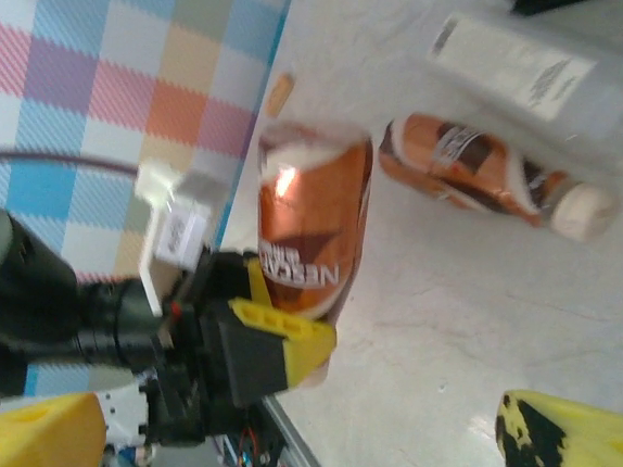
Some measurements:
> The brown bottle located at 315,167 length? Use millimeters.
About 104 mm, I think.
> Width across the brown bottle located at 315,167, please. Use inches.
Maybe 2.1 in.
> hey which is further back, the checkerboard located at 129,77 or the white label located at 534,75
The checkerboard is the farther one.
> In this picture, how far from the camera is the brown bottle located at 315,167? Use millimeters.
191 mm from the camera.
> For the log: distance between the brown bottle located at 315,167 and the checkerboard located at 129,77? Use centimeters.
Just about 59.0 cm.
